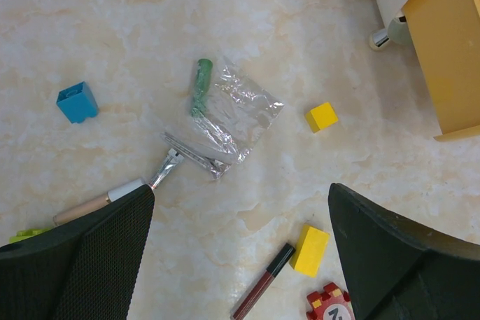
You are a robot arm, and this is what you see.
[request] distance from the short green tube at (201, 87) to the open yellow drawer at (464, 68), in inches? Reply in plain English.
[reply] 10 inches or so.
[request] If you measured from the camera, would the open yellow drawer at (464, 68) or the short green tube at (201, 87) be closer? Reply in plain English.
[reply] The open yellow drawer, I think.
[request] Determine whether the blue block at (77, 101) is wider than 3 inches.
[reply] No.
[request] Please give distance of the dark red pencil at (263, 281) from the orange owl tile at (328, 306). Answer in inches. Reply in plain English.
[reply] Estimated: 3 inches.
